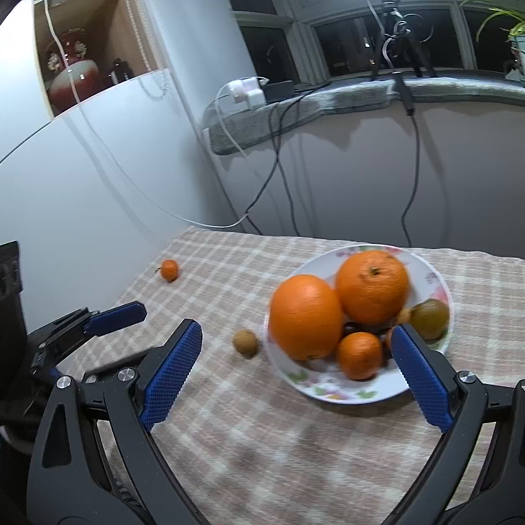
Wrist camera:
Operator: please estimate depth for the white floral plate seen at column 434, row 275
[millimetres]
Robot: Maybe 216 millimetres.
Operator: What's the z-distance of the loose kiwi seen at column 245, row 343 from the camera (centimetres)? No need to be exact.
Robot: Roughly 24 centimetres from the viewpoint.
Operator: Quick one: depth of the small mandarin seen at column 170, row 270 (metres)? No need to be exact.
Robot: The depth is 0.40 metres.
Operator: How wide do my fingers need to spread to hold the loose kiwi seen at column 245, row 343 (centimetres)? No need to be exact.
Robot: Somewhere near 3 centimetres.
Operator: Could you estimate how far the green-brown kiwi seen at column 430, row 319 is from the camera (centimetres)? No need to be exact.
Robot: About 17 centimetres from the camera.
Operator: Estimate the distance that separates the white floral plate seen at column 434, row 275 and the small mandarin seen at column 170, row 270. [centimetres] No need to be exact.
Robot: Best guess: 40 centimetres.
